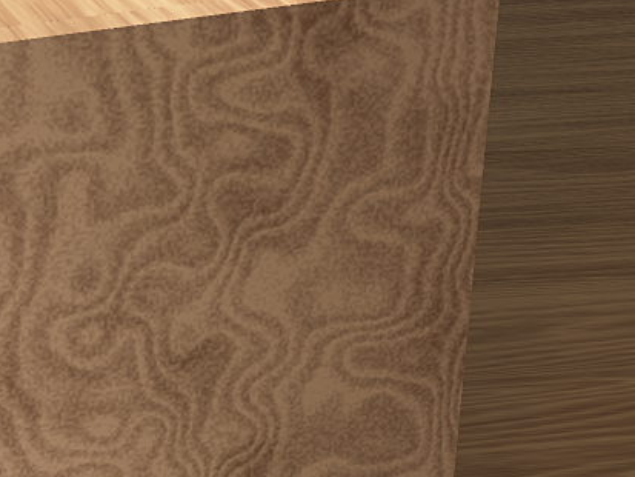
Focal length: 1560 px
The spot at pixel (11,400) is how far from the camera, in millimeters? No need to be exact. 568 mm
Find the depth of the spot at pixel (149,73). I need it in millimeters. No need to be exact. 536 mm
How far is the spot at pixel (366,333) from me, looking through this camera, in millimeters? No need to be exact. 629 mm
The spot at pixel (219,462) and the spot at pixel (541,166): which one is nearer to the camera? the spot at pixel (219,462)
